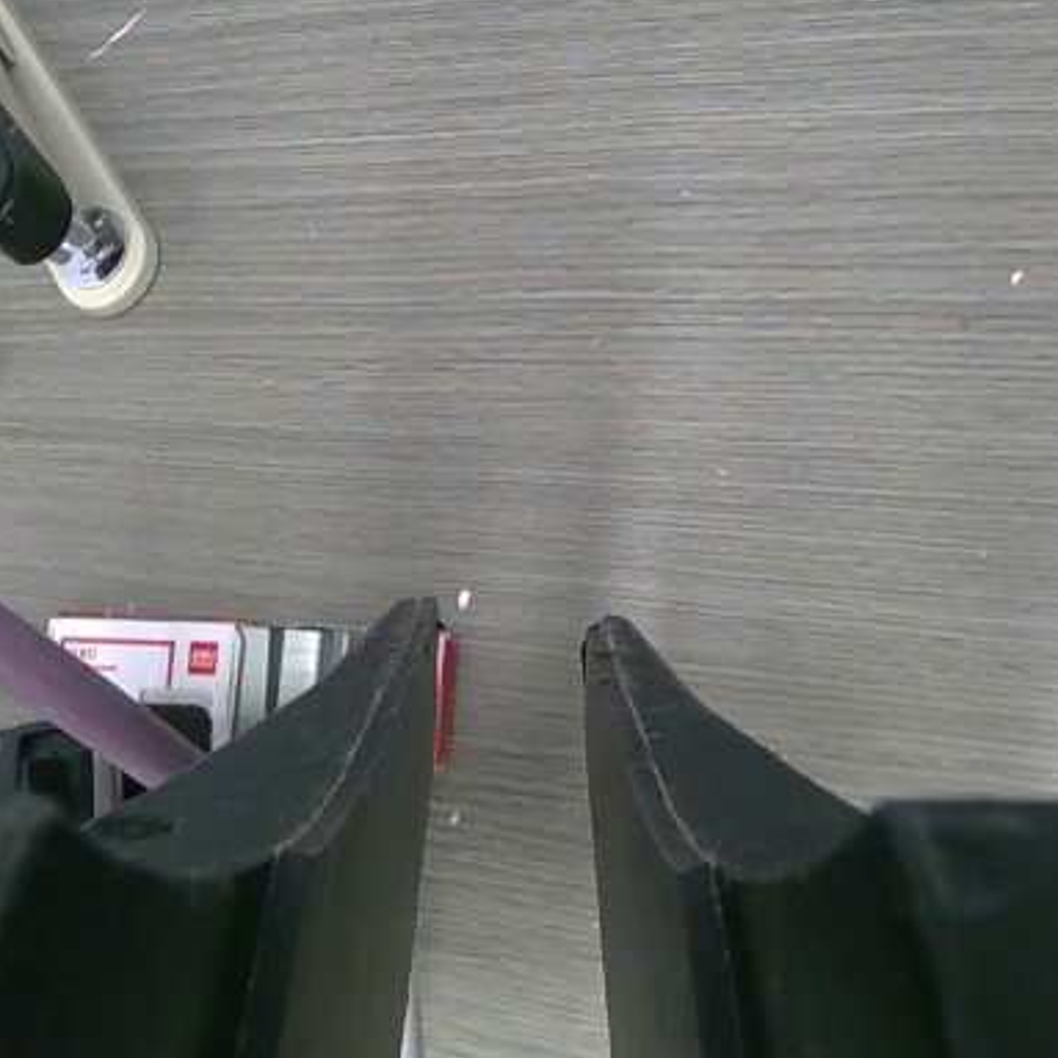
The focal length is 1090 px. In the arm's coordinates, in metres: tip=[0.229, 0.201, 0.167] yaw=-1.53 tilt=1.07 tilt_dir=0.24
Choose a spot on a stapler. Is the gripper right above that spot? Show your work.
Stapler: pixel (29, 178)
Where the gripper would land: (701, 662)
Gap right in the image ≈ -0.183 m
Gap up in the image ≈ 0.138 m
Image right, in the arm's axes = (cos(yaw), sin(yaw)) = (cos(-1.53), sin(-1.53)) = (0.041, -0.999)
Image up, in the arm's axes = (-sin(yaw), cos(yaw)) = (0.999, 0.041)
Move = gap right × image right + gap up × image up = -0.183 × (0.041, -0.999) + 0.138 × (0.999, 0.041) = (0.130, 0.188) m
New position = tip + move = (0.229, 0.201) + (0.130, 0.188) = (0.359, 0.389) m
Length of the move = √(0.130² + 0.188²) = 0.229 m
Lined up (within 0.02 m)? 0.229 ≥ 0.02, so no
